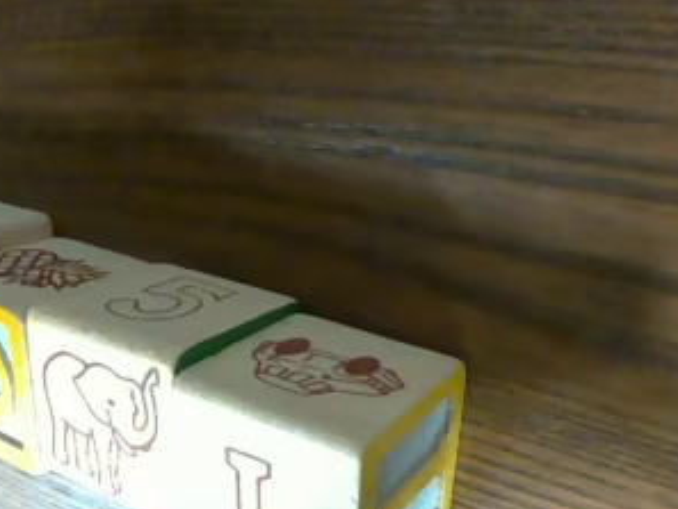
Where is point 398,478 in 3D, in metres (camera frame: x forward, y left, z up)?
(0.097, -0.008, -0.030)

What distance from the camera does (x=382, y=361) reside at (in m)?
0.108

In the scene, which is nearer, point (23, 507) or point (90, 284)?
point (90, 284)

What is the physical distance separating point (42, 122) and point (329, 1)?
0.071 metres

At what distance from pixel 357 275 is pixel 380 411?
29 mm

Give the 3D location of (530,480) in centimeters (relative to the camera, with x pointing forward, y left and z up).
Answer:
(10.9, -2.9, -3.5)

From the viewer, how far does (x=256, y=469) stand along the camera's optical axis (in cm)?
9.8

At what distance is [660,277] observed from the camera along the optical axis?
0.304 feet

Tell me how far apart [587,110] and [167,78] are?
72mm

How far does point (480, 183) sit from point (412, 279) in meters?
0.019

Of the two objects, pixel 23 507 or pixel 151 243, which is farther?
pixel 23 507

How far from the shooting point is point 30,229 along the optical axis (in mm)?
150

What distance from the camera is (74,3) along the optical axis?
0.140 m

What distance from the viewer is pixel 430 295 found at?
0.112 meters

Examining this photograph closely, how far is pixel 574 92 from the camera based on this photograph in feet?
0.309

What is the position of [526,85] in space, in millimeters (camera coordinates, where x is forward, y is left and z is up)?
(97, -25, 22)

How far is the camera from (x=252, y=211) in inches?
5.02

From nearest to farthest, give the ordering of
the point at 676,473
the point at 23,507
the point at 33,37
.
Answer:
the point at 676,473
the point at 33,37
the point at 23,507

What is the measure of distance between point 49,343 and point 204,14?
5.7cm

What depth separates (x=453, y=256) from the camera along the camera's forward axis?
109mm

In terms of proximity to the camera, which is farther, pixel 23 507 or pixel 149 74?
pixel 23 507

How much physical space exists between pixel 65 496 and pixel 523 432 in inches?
4.83

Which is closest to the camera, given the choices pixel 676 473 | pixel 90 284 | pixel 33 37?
pixel 676 473
